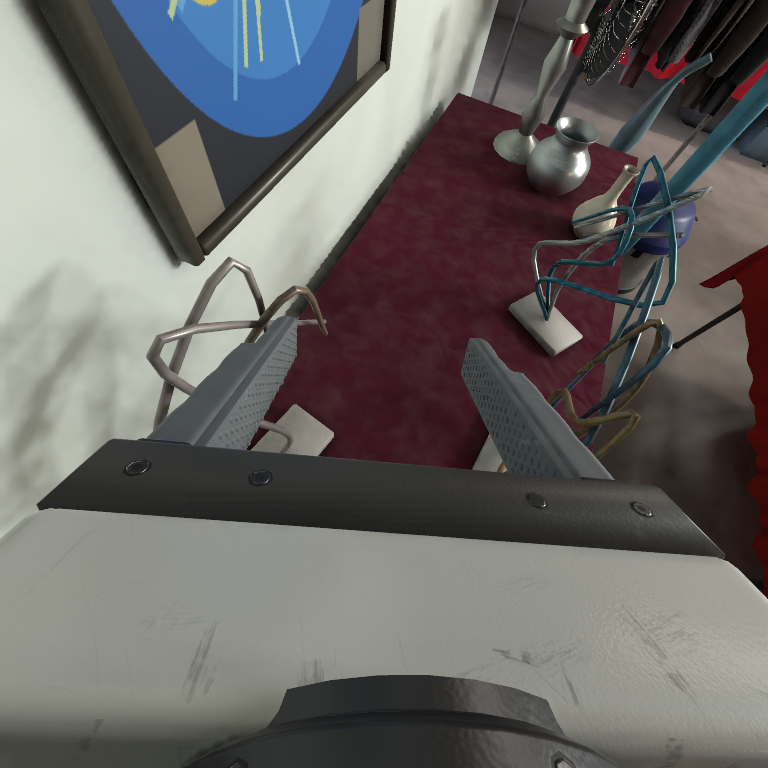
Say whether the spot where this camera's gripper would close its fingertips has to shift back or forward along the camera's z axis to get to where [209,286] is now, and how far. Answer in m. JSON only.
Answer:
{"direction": "forward", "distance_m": 0.049}

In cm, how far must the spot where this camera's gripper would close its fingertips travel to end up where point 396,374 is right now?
46.8

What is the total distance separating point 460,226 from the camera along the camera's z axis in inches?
34.58

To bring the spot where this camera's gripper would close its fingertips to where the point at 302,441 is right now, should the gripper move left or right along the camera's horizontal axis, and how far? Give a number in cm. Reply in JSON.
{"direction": "left", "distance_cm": 13.5}

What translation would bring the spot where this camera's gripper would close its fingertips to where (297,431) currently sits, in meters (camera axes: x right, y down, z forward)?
(-0.145, 0.102, 0.379)

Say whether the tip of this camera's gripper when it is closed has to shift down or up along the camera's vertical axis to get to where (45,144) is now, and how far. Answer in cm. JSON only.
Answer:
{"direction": "up", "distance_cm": 14.9}

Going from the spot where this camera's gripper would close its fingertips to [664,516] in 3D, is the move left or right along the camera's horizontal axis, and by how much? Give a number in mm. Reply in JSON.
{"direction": "right", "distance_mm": 62}

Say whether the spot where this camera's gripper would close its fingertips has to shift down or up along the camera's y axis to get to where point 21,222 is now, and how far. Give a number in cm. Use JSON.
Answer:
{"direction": "up", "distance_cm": 9.6}

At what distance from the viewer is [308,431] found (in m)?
0.59

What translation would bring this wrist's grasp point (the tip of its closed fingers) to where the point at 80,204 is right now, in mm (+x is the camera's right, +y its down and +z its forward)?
(-248, -125, 78)

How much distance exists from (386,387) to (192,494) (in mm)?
596

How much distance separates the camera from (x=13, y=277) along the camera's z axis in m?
0.26

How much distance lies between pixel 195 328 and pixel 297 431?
0.36m

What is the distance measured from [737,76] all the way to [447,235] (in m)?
1.59

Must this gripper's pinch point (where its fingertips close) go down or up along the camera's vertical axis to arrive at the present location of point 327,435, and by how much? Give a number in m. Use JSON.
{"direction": "down", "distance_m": 0.109}

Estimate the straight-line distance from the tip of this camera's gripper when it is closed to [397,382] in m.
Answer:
0.46

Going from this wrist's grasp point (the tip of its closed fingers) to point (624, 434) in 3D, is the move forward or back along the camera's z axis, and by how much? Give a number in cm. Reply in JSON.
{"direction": "forward", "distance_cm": 12.0}

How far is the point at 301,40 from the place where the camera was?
1.382 feet

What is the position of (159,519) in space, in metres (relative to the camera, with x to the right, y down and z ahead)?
(-0.038, 0.023, 0.059)

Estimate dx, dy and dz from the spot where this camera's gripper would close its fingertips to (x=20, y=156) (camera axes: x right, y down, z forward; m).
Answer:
(-0.248, -0.134, 0.031)
